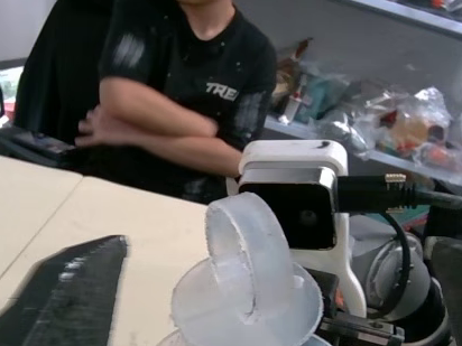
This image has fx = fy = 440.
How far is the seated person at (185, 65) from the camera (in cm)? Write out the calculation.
True size ≈ 37.6 cm
Opposite edges: (105, 43), (273, 91)
Size in the image = √((273 - 105)² + (91 - 43)²) = 175 px
Depth = focal length × true size / size in the image = 440 × 37.6 / 175 = 94.5 cm
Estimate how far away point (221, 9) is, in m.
0.914
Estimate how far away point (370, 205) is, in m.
0.198
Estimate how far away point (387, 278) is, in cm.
29.2
